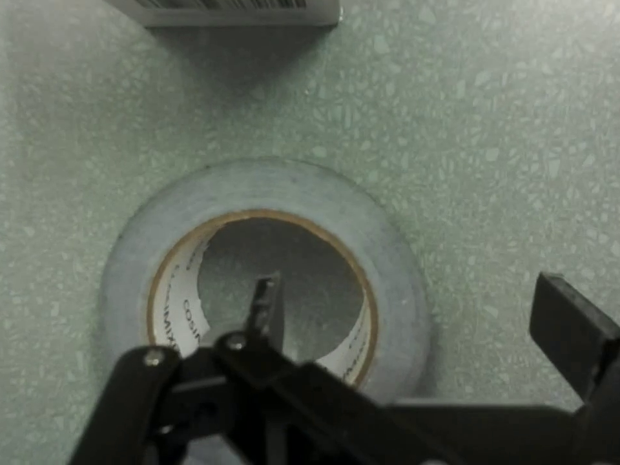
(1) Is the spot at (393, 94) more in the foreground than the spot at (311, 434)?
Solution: nope
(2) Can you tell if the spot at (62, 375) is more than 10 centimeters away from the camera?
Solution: yep
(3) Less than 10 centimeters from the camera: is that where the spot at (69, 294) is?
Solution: nope
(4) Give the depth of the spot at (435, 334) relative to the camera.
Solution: Around 21.5 centimeters.
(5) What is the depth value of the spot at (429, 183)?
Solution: The spot at (429, 183) sits about 20.6 centimeters away.
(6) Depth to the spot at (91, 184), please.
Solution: Maybe 22.0 centimeters.
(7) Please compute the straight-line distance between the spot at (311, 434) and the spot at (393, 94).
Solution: They're about 15.5 centimeters apart.
